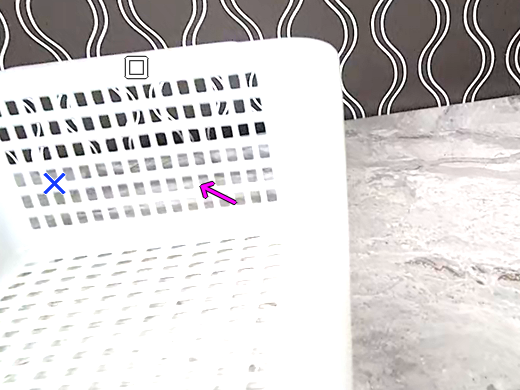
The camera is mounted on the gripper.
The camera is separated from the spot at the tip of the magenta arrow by 32.8 cm.
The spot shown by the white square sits 31.2 cm from the camera.
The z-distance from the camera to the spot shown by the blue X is 33.3 cm.
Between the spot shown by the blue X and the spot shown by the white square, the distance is 8.1 cm.
